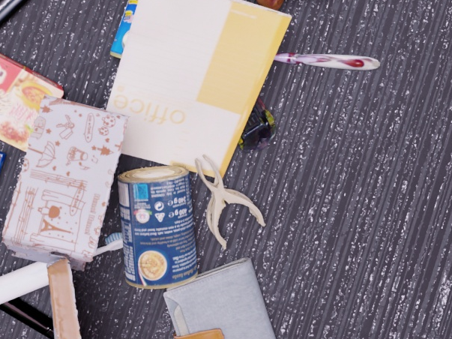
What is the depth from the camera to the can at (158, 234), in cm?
70.5
